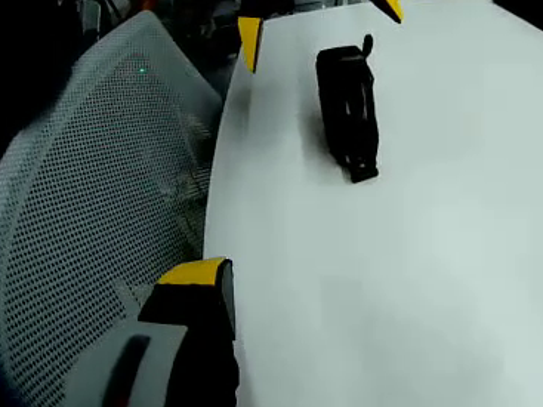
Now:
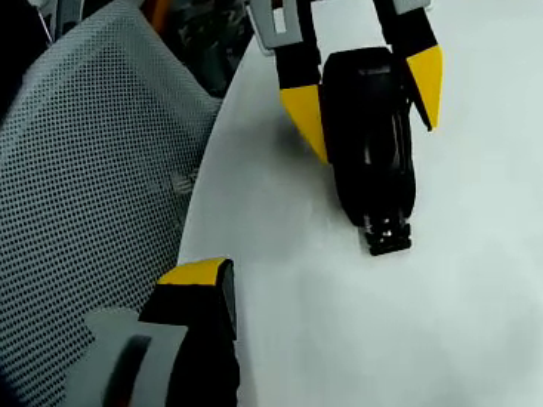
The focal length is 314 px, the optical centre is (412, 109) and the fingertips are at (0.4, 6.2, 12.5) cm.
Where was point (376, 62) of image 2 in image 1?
[352, 53]
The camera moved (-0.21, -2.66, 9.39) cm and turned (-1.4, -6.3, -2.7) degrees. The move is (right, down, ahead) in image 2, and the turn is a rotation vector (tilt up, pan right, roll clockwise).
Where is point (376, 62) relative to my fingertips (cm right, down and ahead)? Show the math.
Match in image 1: (352, 53)
Lens distortion: too large to triangulate
Depth ≈ 15.4 cm
Right of the camera = (x − centre x) × depth / focal length = (376 − 412) × 15.4 / 314 = -1.8 cm
Down from the camera = (y − centre y) × depth / focal length = (62 − 109) × 15.4 / 314 = -2.3 cm
Offset = (right, down, depth) − fingertips = (-1.8, -2.3, 15.4) − (0.4, 6.2, 12.5) = (-2.2, -8.5, 2.9) cm
If I closed now, would that point be between the fingertips? no
